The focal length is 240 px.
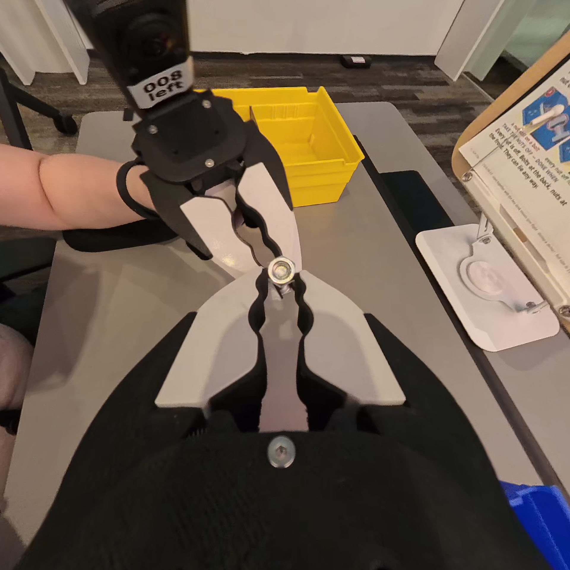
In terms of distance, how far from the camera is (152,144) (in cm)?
15.7

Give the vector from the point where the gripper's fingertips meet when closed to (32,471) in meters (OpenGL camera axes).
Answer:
(-0.262, -0.202, -0.105)

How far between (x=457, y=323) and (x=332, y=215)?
275mm

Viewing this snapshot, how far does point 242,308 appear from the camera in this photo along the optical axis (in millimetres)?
98

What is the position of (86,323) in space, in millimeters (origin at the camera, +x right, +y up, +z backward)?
(-268, -52, -323)

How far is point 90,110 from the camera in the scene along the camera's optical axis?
166.1 centimetres

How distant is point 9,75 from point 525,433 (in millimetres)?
3235

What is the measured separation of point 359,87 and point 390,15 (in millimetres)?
694

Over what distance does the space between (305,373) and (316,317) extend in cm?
2.6

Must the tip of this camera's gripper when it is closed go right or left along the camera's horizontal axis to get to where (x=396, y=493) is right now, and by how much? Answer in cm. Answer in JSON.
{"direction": "right", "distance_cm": 2.3}

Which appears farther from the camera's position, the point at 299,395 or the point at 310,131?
the point at 310,131

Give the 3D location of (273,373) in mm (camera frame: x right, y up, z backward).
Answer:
(-16, -118, -316)

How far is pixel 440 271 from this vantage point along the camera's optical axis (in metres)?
0.410

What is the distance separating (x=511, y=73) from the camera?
2.662m

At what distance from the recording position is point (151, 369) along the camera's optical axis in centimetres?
7.2

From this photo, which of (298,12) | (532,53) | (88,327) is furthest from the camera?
(532,53)

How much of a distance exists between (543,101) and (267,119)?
40.9cm

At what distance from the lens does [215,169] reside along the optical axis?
0.164 metres

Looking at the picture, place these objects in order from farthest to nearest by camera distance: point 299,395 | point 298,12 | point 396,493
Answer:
point 298,12
point 299,395
point 396,493

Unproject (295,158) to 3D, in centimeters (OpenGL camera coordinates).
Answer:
(2.3, 27.2, -51.6)

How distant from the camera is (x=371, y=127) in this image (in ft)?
1.969

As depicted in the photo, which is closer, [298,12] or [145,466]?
[145,466]

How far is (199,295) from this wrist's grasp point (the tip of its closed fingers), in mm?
247

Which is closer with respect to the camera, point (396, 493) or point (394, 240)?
point (396, 493)

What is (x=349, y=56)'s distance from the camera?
2.331 metres

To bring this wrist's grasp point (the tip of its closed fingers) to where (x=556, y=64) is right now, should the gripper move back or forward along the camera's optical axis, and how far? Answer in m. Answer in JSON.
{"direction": "forward", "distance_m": 0.113}

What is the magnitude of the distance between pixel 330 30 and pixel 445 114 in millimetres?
1283
